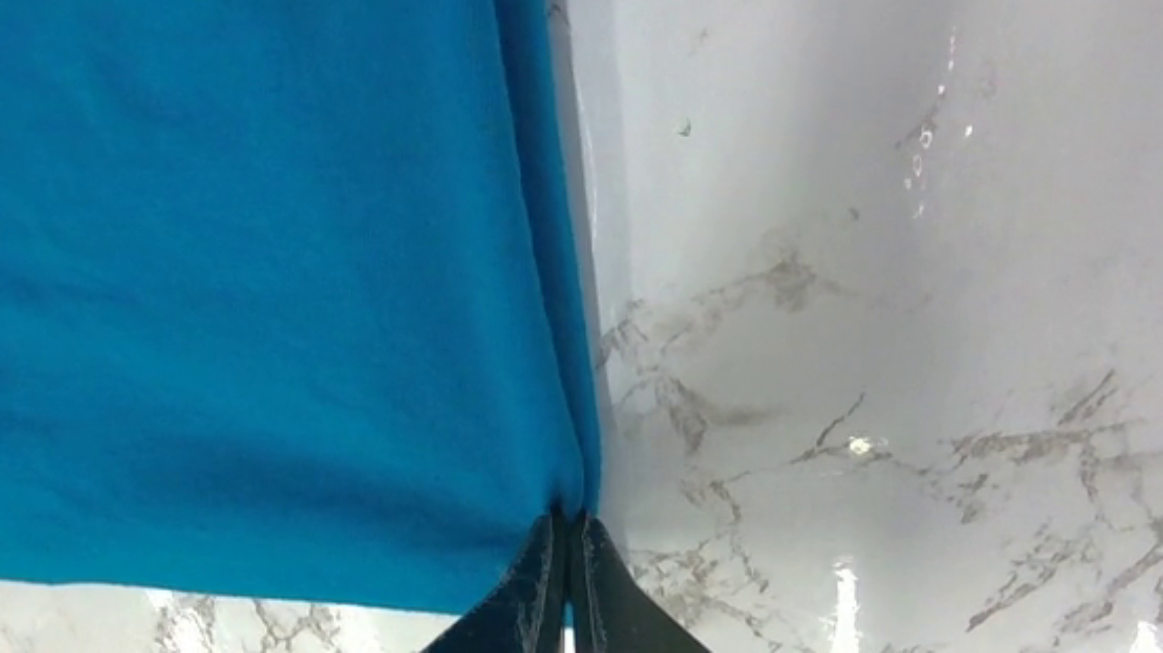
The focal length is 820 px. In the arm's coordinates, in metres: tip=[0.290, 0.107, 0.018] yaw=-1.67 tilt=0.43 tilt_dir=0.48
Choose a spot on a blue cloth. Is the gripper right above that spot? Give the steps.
Blue cloth: at (250, 339)
Going straight down, the gripper lands at: (580, 512)
Error right in the picture ≈ -0.056 m
Error up in the picture ≈ 0.035 m
Picture right, in the arm's axes = (cos(yaw), sin(yaw)) = (cos(-1.67), sin(-1.67)) = (-0.099, -0.995)
Picture up, in the arm's axes = (-sin(yaw), cos(yaw)) = (0.995, -0.099)
Move = error right × picture right + error up × picture up = -0.056 × (-0.099, -0.995) + 0.035 × (0.995, -0.099) = (0.040, 0.052) m
Goal = tip + move = (0.290, 0.107) + (0.040, 0.052) = (0.330, 0.159) m
Distance to move = √(0.040² + 0.052²) = 0.066 m
Lined up (within 0.02 m)? 0.066 ≥ 0.02, so no
